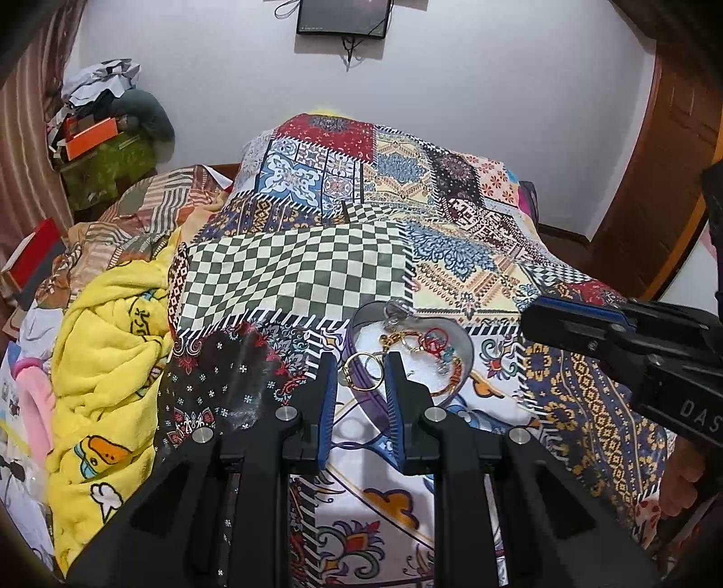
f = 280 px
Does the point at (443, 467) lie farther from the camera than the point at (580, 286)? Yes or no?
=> no
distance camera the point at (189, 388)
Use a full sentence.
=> In camera coordinates, the point at (189, 388) has a depth of 20.7cm.
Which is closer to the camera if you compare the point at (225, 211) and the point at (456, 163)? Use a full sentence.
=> Checking the point at (225, 211) against the point at (456, 163), the one with less depth is the point at (225, 211).
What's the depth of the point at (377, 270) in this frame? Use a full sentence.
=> The distance from the camera to the point at (377, 270) is 26.8cm.
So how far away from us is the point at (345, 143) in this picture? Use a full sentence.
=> The point at (345, 143) sits 59.4cm from the camera.
